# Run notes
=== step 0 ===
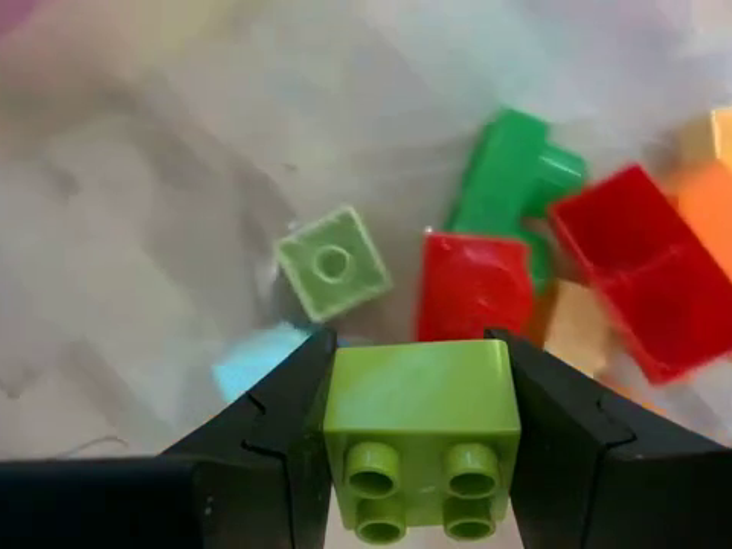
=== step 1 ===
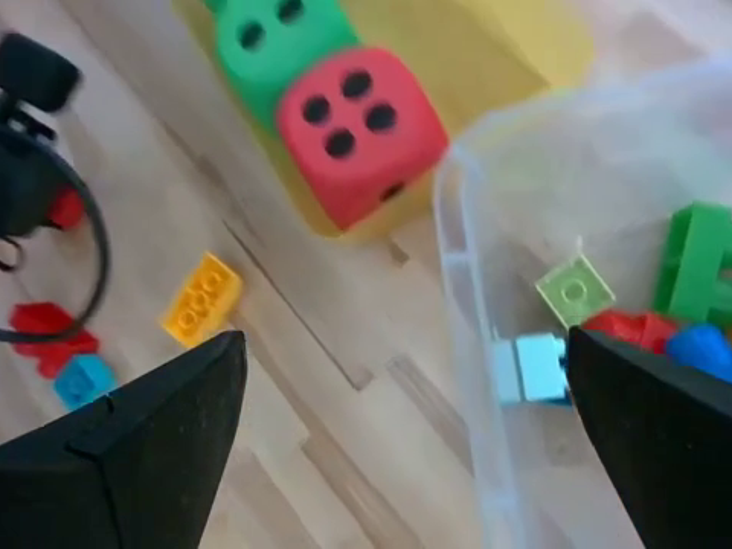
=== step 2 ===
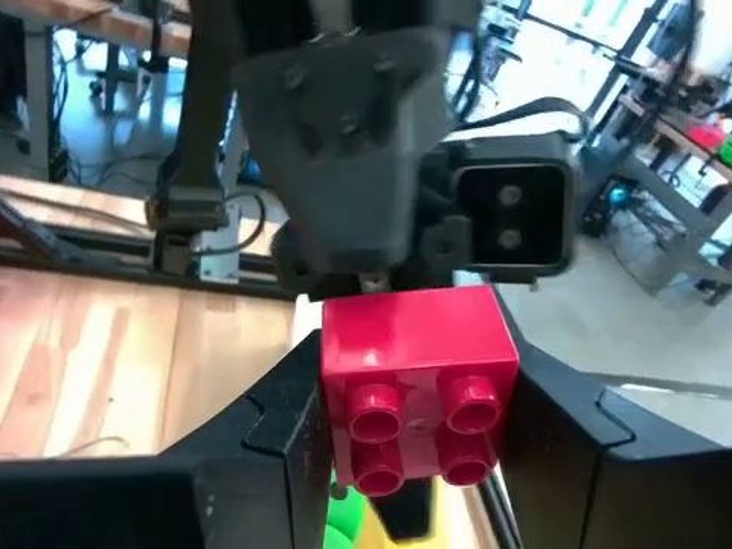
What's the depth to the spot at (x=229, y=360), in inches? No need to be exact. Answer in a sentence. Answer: It's 23 inches away.
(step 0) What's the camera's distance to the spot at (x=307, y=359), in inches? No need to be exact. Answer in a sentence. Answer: It's 3 inches away.
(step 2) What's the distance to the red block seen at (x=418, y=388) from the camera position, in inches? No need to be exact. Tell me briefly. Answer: Around 3 inches.
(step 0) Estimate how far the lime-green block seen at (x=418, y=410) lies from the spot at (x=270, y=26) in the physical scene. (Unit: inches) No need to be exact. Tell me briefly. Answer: About 7 inches apart.
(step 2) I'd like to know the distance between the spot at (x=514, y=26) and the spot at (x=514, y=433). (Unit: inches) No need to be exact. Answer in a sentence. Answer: I get 191 inches.
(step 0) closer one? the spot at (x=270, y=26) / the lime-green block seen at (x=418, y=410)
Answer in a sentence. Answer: The lime-green block seen at (x=418, y=410) is the nearer one.
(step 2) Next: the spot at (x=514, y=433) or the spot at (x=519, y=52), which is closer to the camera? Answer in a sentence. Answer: The spot at (x=514, y=433) is nearer the lens.
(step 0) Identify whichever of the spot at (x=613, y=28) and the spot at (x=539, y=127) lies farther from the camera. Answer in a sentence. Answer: The spot at (x=613, y=28) sits farther back.
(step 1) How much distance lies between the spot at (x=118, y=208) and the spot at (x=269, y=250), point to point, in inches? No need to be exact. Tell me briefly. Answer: Estimated: 6 inches.
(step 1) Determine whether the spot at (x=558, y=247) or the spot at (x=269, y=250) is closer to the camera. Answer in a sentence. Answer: The nearer one is the spot at (x=558, y=247).
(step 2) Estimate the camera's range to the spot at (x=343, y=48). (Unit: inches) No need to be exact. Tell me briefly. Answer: 5 inches or so.
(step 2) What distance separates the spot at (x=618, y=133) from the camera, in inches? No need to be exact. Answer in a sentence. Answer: That's 144 inches.
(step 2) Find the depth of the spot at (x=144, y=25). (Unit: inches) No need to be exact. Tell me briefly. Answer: Roughly 53 inches from the viewpoint.
